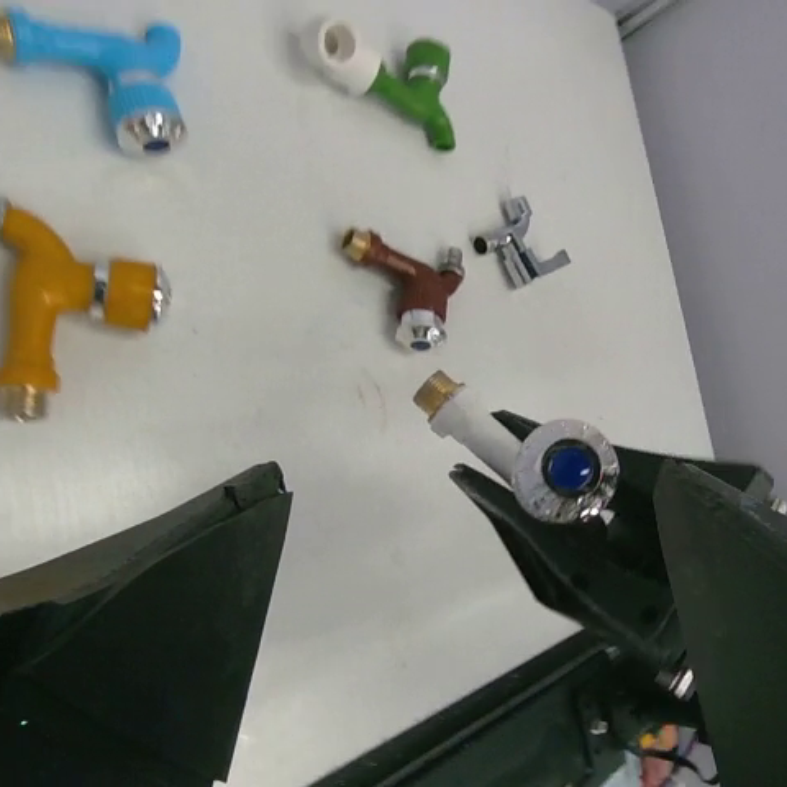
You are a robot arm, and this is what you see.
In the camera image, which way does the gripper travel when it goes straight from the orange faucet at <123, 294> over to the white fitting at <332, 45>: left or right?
right
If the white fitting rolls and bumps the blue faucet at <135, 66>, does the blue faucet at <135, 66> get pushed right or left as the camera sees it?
left
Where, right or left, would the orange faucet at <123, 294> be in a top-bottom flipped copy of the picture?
left
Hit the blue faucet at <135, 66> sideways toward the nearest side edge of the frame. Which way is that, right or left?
left
